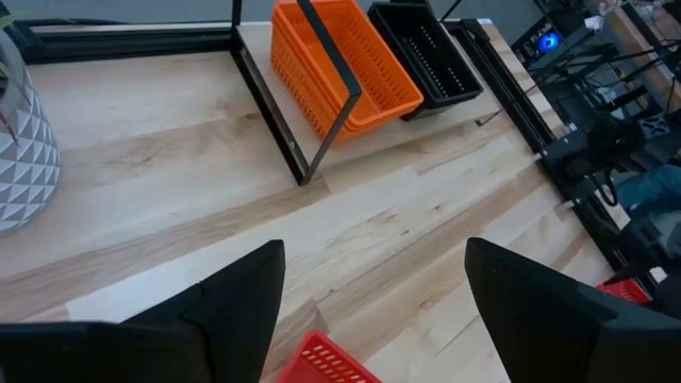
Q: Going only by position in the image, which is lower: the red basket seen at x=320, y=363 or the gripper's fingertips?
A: In the image, the red basket seen at x=320, y=363 appears lower than the gripper's fingertips.
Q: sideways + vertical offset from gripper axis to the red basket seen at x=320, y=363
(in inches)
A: Go 1.3 inches left and 7.8 inches down.
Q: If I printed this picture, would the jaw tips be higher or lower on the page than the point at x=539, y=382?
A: The jaw tips are higher in the picture.
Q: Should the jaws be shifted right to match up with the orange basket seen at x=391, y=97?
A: Yes.
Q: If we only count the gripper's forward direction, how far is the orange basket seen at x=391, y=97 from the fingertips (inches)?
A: Looks like 12.8 inches.
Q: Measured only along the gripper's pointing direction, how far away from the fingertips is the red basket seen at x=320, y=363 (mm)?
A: Around 148 millimeters to go.
